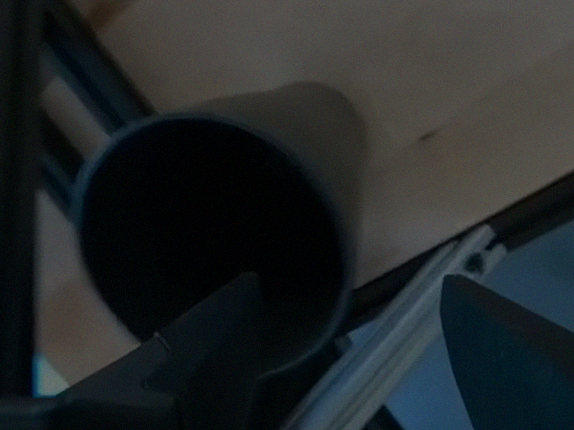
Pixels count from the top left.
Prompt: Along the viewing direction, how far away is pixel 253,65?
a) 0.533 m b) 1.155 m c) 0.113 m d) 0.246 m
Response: d) 0.246 m

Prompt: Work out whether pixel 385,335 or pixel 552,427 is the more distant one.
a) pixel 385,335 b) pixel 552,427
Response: a) pixel 385,335

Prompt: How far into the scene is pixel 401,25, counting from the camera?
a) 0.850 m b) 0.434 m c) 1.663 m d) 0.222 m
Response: d) 0.222 m

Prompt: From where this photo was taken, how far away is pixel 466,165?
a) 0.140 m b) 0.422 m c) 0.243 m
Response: c) 0.243 m

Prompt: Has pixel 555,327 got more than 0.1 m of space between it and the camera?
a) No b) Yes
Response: a) No

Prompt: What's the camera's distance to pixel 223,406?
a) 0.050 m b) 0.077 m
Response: b) 0.077 m

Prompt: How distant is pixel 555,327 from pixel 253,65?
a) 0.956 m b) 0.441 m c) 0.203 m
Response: c) 0.203 m

